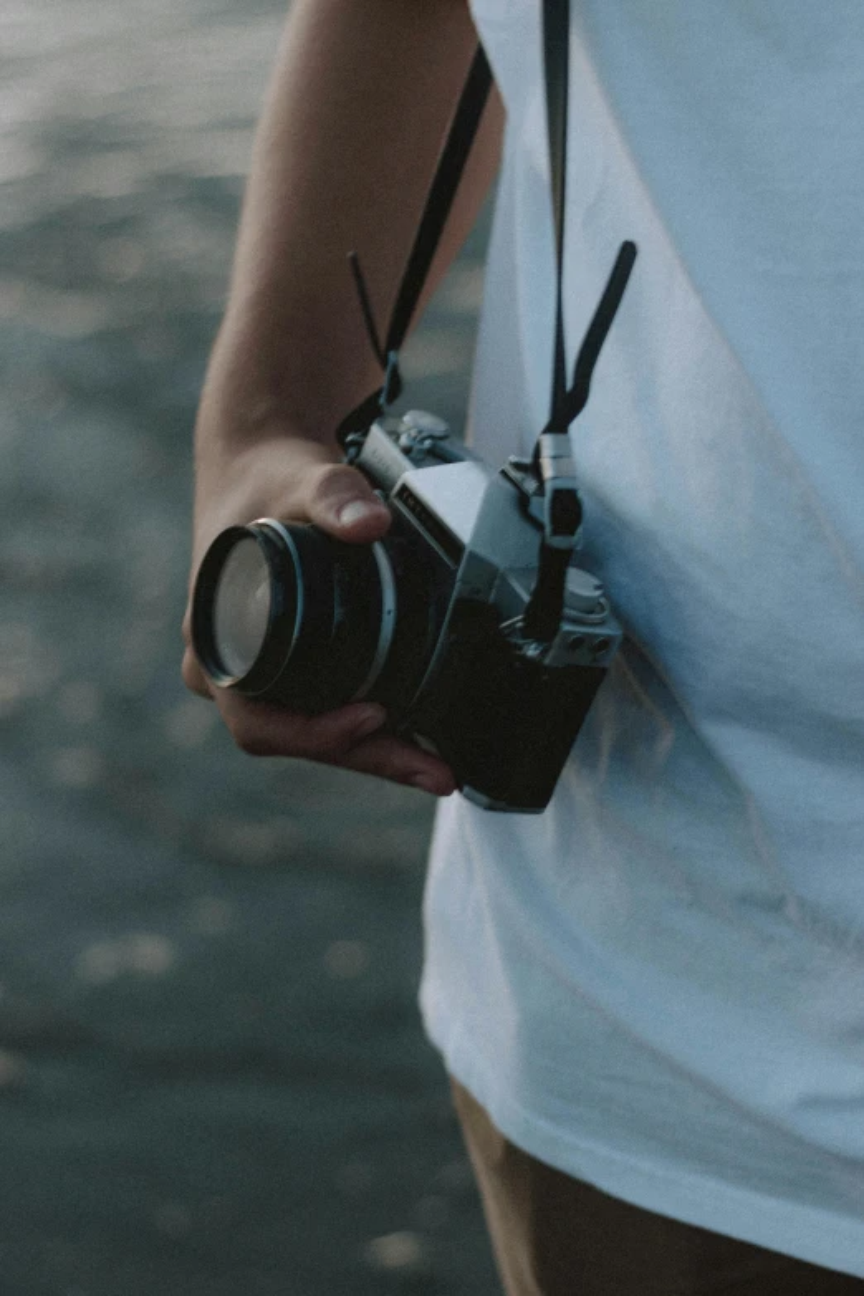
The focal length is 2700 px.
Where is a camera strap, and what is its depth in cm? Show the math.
Pixel: (419, 250)
Opposite edges: (346, 449), (485, 55)
Apparent size = sqrt((485 - 346)^2 + (449 - 55)^2) = 418 px
Physical size ≈ 14.4 cm
Distance = focal length * physical size / apparent size = 2700 * 14.4 / 418 = 93.0 cm
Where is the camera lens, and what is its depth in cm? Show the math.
Pixel: (293, 614)
Opposite edges: (196, 590), (391, 639)
Apparent size = sqrt((391 - 196)^2 + (639 - 590)^2) = 201 px
Physical size ≈ 6.8 cm
Distance = focal length * physical size / apparent size = 2700 * 6.8 / 201 = 91.3 cm
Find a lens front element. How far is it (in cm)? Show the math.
Pixel: (242, 608)
Opposite edges: (235, 676), (249, 537)
Apparent size = sqrt((249 - 235)^2 + (676 - 537)^2) = 140 px
Physical size ≈ 4.8 cm
Distance = focal length * physical size / apparent size = 2700 * 4.8 / 140 = 92.6 cm
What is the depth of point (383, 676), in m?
0.932
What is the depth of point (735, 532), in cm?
77.4
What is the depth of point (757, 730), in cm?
78.4
